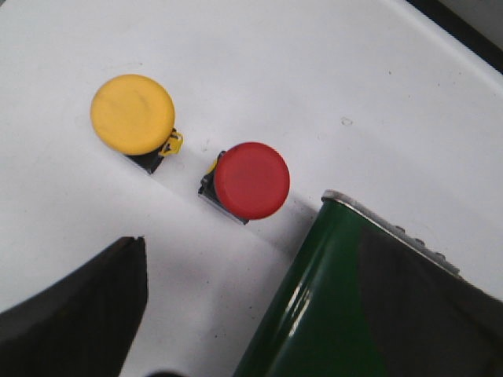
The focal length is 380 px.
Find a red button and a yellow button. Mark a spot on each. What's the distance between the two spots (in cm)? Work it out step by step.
Red button: pixel (251, 179), depth ≈ 19.3 cm
Yellow button: pixel (132, 114), depth ≈ 18.5 cm
Offset across the image ≈ 6.5 cm
Depth offset = 19.3 - 18.5 = 0.8 cm
Straight-line distance = sqrt(offset across the image^2 + depth offset^2) = sqrt(6.5^2 + 0.8^2) = 6.5 cm
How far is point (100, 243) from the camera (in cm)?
24.2
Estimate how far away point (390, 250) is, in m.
0.104
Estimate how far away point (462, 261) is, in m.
0.296
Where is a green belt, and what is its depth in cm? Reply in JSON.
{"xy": [330, 315], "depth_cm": 19.6}
